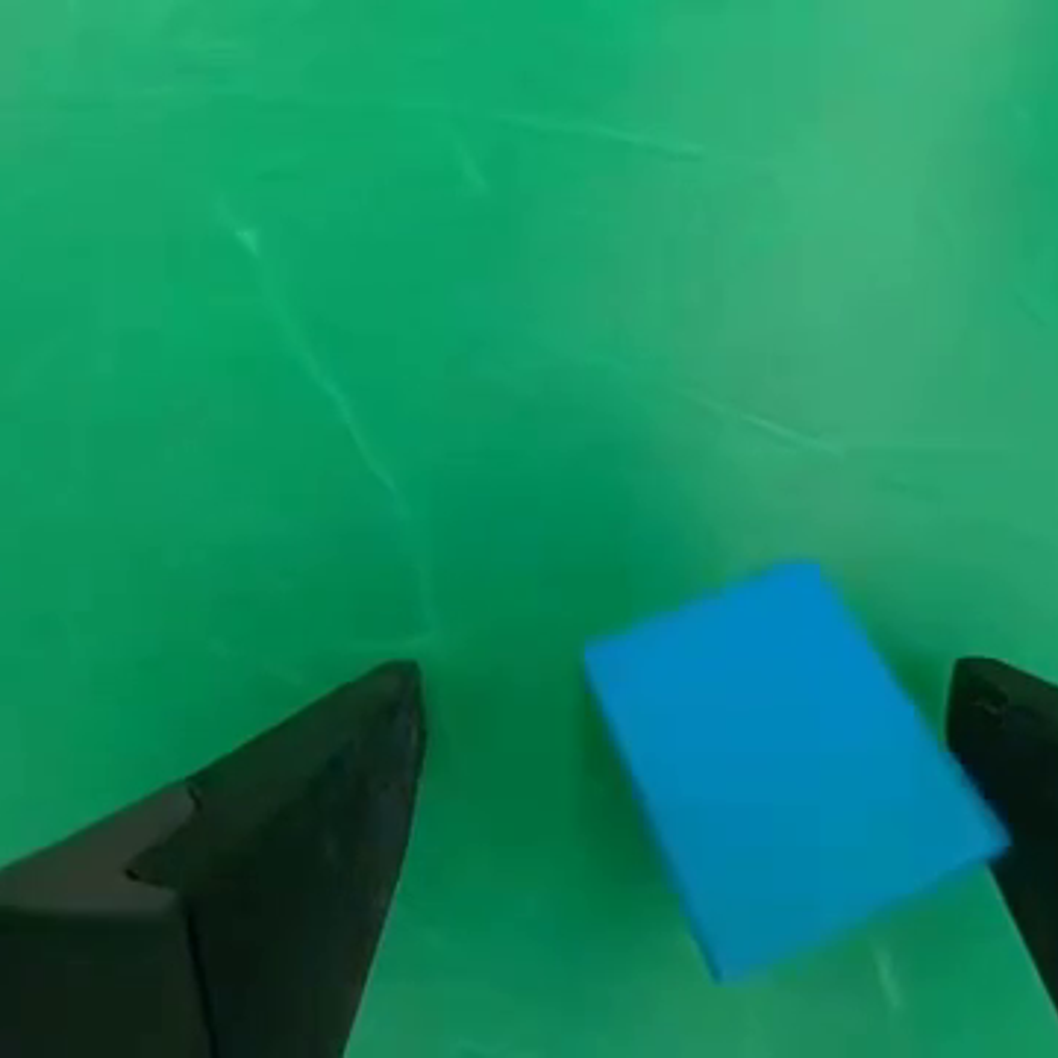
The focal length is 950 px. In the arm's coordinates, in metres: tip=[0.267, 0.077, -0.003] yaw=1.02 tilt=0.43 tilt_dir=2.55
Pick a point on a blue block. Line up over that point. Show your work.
Blue block: pixel (792, 765)
Going straight down, the gripper lands at: (681, 690)
Error right in the image ≈ 0.008 m
Error up in the image ≈ -0.006 m
Image right, in the arm's axes = (cos(yaw), sin(yaw)) = (cos(1.02), sin(1.02)) = (0.523, 0.852)
Image up, in the arm's axes = (-sin(yaw), cos(yaw)) = (-0.852, 0.523)
Move = error right × image right + error up × image up = 0.008 × (0.523, 0.852) + (-0.006) × (-0.852, 0.523) = (0.009, 0.004) m
Target = tip + move = (0.267, 0.077) + (0.009, 0.004) = (0.276, 0.081) m
Length of the move = √(0.009² + 0.004²) = 0.010 m
Lined up already (within 0.02 m)? 0.010 < 0.02, so yes
